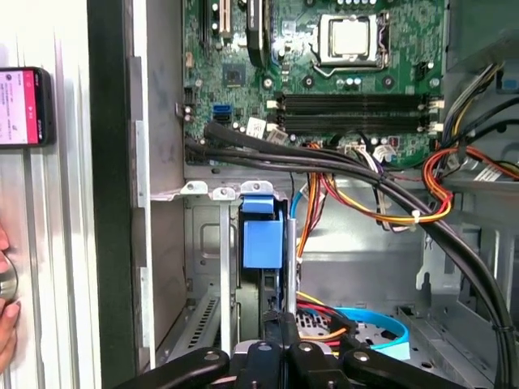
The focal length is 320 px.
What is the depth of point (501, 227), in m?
0.221
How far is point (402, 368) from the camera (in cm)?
9.8
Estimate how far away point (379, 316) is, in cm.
20.7
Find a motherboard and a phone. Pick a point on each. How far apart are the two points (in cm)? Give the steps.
Motherboard: at (341, 74), depth ≈ 30.2 cm
Phone: at (27, 126), depth ≈ 31.9 cm
Gap in the image plane ≈ 31.4 cm
Depth gap = 31.9 - 30.2 = 1.7 cm
Distance = √(gap in the image plane² + depth gap²) = √(31.4² + 1.7²) = 31.4 cm
